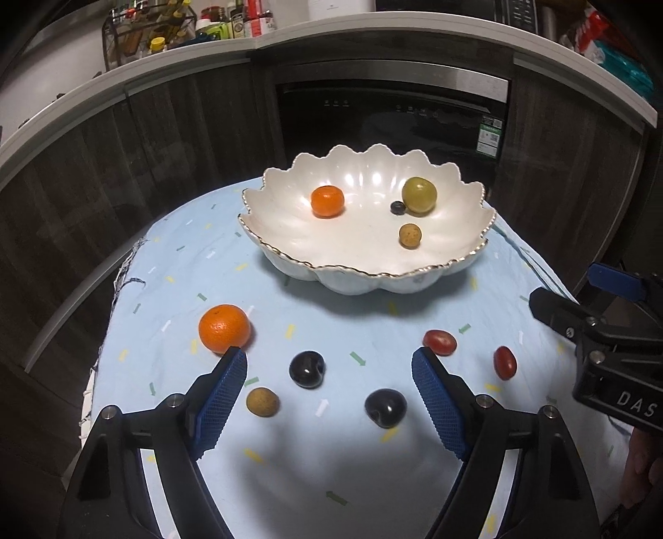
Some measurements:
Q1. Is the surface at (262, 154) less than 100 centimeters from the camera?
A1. Yep.

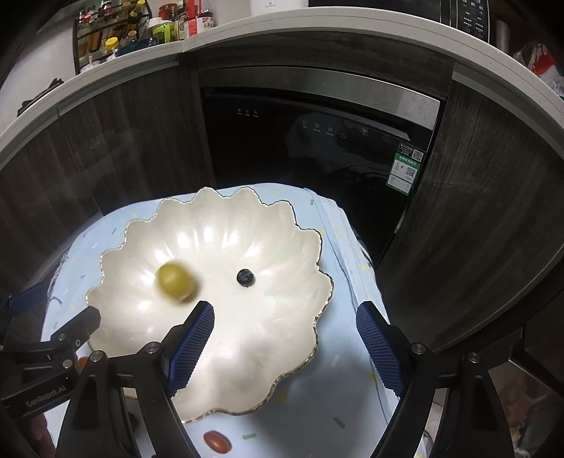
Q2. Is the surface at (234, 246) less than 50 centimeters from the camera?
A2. Yep.

